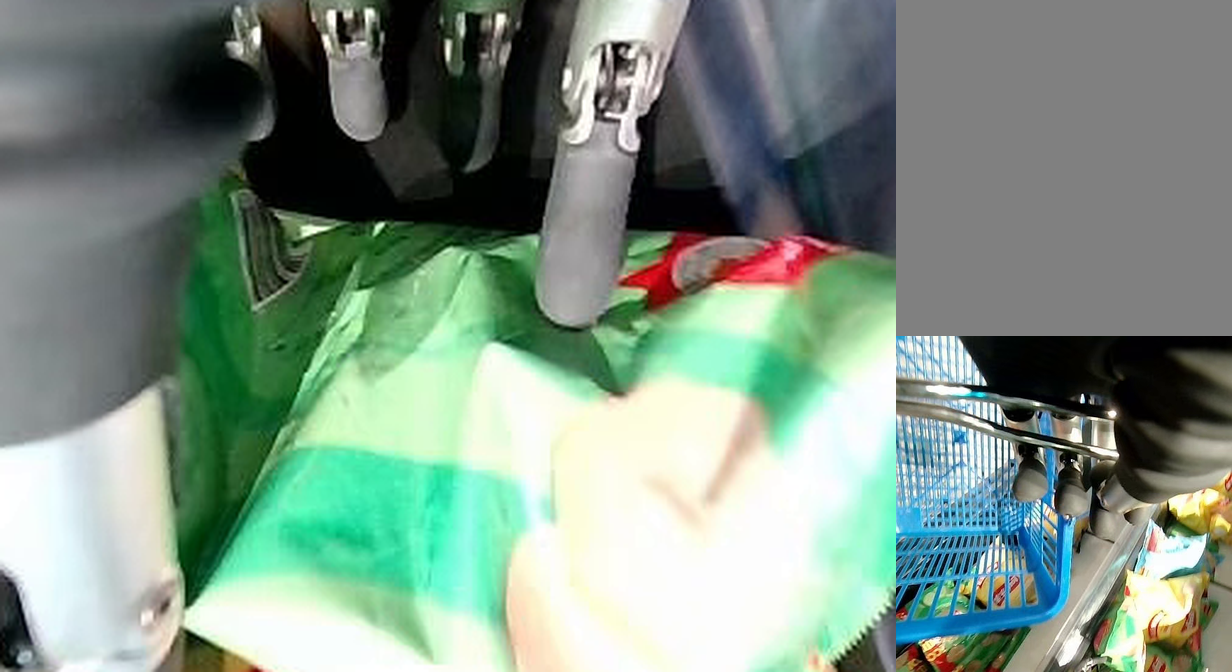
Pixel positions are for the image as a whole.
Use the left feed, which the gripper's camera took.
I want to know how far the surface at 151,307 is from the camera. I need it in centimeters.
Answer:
5.9
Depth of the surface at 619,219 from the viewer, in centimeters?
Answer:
11.6
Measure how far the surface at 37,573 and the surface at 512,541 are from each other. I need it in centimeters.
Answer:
5.6
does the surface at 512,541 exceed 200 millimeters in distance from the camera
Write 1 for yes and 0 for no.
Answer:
0
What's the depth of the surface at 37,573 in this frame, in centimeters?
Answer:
6.5
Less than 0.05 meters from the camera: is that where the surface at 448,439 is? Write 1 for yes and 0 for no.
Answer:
0
